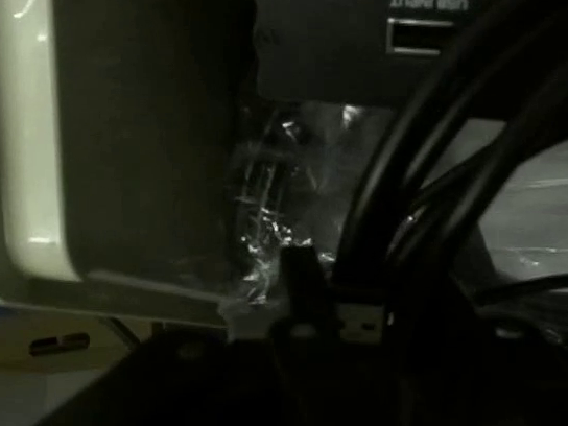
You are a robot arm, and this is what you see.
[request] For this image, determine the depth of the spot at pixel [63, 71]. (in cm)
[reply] 15.8 cm
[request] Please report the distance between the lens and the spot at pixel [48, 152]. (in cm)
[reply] 15.9 cm
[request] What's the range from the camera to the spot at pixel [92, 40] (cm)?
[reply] 17.2 cm
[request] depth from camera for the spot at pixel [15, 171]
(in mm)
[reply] 161 mm
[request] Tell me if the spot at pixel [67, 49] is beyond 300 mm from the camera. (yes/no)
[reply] no
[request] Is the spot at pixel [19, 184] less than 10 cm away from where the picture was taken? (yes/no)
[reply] no
